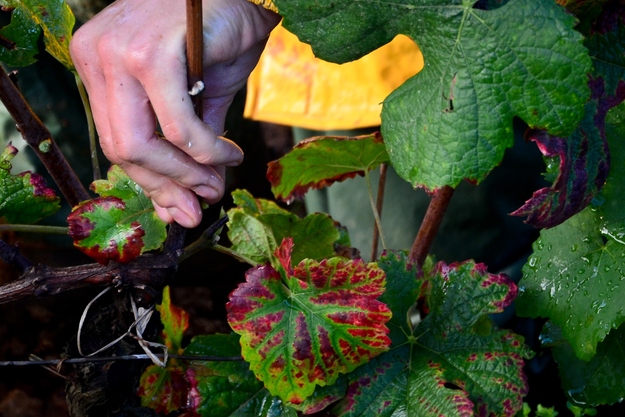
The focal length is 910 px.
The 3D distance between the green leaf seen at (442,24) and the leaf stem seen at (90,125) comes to 20.8 cm.
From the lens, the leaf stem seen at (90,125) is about 47.0 cm away.
